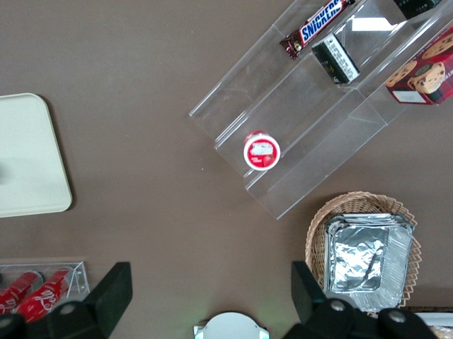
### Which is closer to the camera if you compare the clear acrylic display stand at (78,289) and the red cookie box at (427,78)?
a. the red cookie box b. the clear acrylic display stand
a

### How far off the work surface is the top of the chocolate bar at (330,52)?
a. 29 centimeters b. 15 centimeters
b

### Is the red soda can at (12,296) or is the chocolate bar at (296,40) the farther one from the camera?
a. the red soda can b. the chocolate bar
a

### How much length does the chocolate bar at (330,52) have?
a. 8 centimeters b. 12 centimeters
a

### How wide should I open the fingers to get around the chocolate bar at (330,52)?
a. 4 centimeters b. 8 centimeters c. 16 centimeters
a

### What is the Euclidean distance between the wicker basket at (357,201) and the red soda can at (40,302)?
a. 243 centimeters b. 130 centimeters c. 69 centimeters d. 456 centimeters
c

